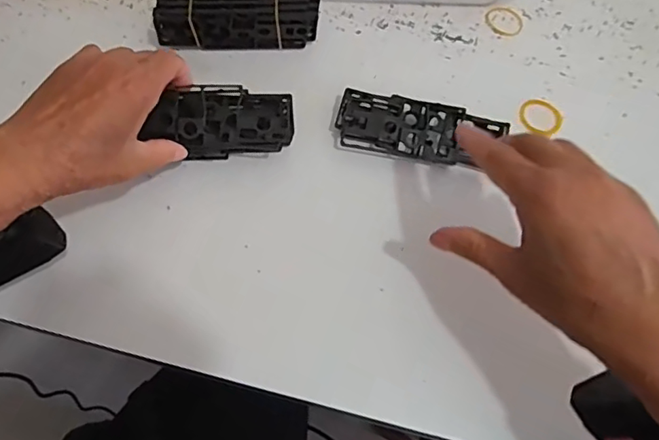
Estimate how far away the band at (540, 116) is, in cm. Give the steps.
Endpoints: (518, 118), (563, 118)
Real size ≈ 3.5 cm
Size in the image = 563 - 518 = 45 px
Focal length ≈ 550 px
Distance from the camera = focal length · real size / size in the image = 550 · 3.5 / 45 = 42.8 cm
